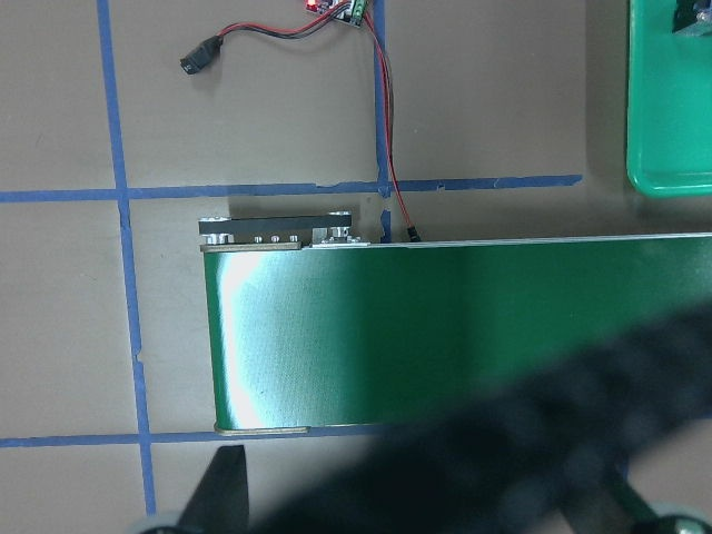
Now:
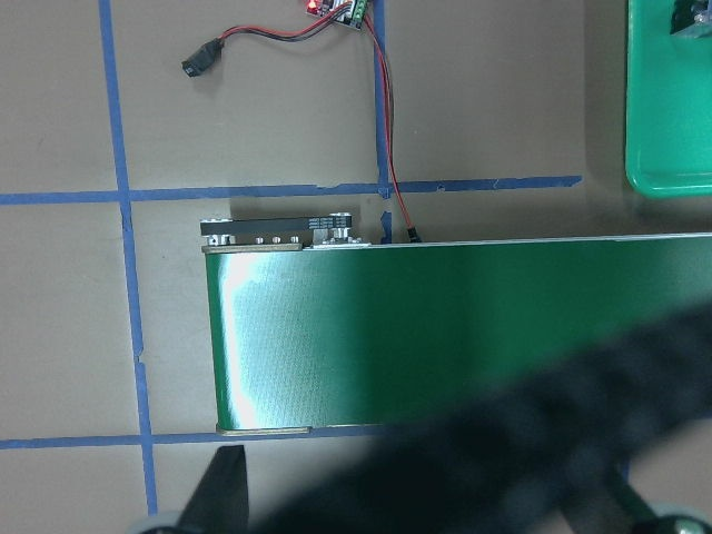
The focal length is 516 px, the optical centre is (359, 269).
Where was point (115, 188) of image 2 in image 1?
[113, 186]
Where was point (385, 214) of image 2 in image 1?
[384, 213]
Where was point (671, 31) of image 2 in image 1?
[673, 30]
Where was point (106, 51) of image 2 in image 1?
[104, 48]
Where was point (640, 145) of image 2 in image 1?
[641, 144]
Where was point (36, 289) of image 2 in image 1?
[33, 288]
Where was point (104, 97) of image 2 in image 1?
[102, 94]
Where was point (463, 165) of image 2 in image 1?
[463, 164]
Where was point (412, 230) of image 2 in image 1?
[411, 230]
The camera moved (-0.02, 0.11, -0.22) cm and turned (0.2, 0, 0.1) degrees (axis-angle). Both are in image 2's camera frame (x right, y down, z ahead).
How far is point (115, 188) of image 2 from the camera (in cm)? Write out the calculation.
Same point in image 1: (113, 186)
Lens distortion: small
With the camera's turn undone = (113, 186) rotated by (-0.2, 0, -0.1) degrees = (113, 188)
Shift in x = 113 - 115 = -2 px, too small to triangulate
Depth by eye: about 47.4 cm
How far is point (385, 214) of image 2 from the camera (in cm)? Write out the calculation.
Same point in image 1: (384, 213)
Lens distortion: small
With the camera's turn undone = (384, 213) rotated by (-0.2, 0, -0.1) degrees = (384, 215)
Shift in x = 384 - 385 = -1 px, too small to triangulate
Depth by eye: about 48.4 cm
